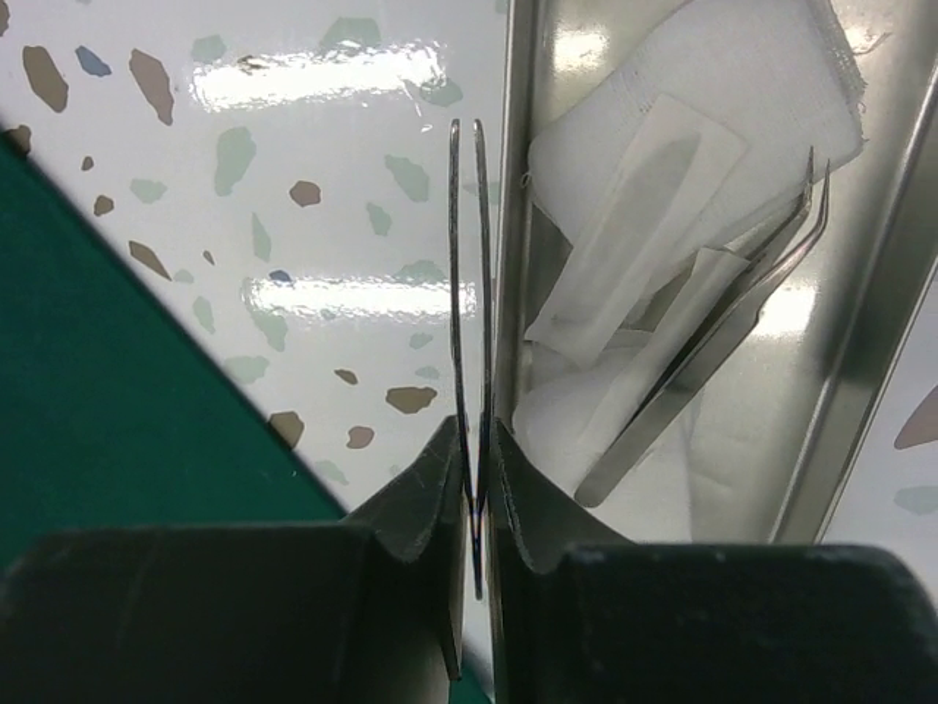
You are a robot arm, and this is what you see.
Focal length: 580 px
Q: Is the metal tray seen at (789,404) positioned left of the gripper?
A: Nope
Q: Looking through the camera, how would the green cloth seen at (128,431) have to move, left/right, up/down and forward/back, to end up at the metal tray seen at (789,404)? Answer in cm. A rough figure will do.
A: 24 to the right, 2 up and 8 back
